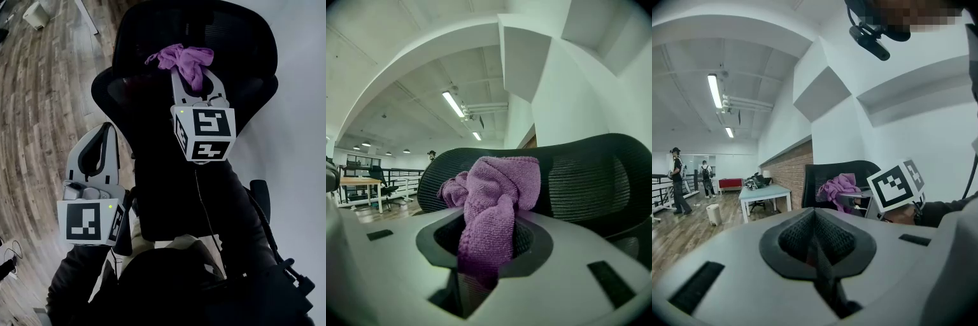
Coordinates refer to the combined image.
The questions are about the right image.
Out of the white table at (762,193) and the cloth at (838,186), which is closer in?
The cloth.
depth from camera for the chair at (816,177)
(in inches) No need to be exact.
Approx. 11 inches.
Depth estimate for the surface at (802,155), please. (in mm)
Approx. 1240 millimetres.
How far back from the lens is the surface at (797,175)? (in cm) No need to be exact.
Approx. 137 centimetres.
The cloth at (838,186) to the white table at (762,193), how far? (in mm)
Approx. 1429 millimetres.
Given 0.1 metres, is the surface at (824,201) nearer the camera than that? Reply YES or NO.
NO.
